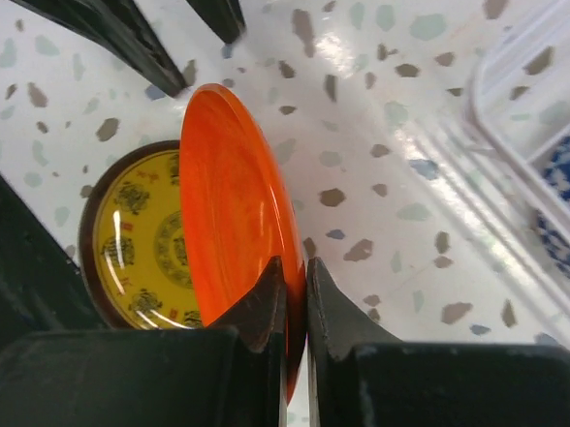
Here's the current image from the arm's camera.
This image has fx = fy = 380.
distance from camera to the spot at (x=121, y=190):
26.6 cm
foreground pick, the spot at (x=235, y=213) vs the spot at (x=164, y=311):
the spot at (x=235, y=213)
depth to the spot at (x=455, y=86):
22.7 cm
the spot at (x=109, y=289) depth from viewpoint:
27.4 cm
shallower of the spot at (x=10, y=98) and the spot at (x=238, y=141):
the spot at (x=238, y=141)
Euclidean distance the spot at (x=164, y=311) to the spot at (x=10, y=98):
19.5 cm
